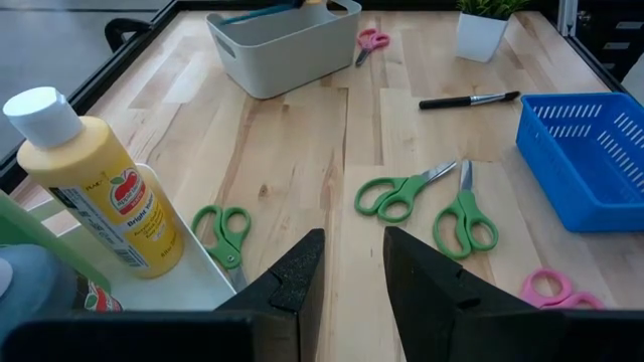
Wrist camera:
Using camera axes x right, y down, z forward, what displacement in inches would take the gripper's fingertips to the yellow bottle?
(-5.9, -1.3, 2.8)
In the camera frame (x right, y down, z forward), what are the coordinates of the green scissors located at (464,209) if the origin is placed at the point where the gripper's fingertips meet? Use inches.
(4.9, 0.2, 8.0)
